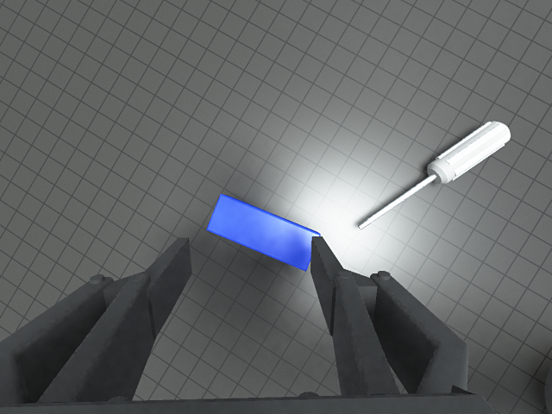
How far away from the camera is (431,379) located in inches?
2.38

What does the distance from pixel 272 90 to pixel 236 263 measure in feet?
0.528

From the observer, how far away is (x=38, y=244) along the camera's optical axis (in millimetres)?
259

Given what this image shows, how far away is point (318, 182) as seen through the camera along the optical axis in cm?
24.2

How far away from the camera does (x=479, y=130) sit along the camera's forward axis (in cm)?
21.9

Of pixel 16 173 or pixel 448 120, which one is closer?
pixel 448 120

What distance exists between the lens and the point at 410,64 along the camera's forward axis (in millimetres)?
239

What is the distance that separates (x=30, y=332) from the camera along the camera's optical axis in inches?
2.93

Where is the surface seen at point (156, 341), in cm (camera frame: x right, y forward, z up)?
(-11.0, 24.9, -12.4)

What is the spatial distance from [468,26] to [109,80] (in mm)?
329

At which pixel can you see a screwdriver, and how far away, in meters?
(455, 160), 0.213 meters

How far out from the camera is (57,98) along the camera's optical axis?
261mm

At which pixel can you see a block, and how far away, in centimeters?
(262,231), 21.4 centimeters

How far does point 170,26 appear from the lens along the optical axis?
25.5 centimetres

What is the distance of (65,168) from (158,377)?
0.214m

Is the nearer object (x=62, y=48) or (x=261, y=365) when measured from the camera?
(x=261, y=365)

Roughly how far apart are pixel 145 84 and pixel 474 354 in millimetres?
379

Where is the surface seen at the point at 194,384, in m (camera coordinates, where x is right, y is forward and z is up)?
(-0.074, 0.246, -0.161)
